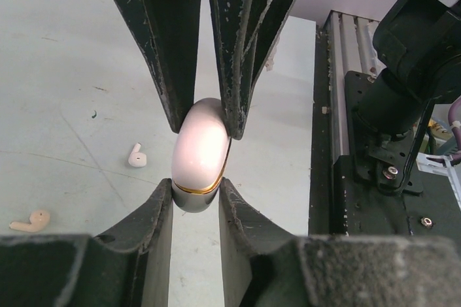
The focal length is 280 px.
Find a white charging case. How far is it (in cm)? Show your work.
Location: (200, 155)
Edge pixels: (186, 211), (214, 98)
Size in the image = √((214 − 186)² + (211 − 98)²) = 116 px
Real size ≈ 5.4 cm
Distance from the camera = focal length × real size / size in the image = 280 × 5.4 / 116 = 13.0 cm
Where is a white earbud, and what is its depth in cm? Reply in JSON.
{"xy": [136, 158], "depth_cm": 28.8}
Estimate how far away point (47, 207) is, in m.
0.249
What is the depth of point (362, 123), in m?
0.333
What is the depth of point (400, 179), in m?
0.286
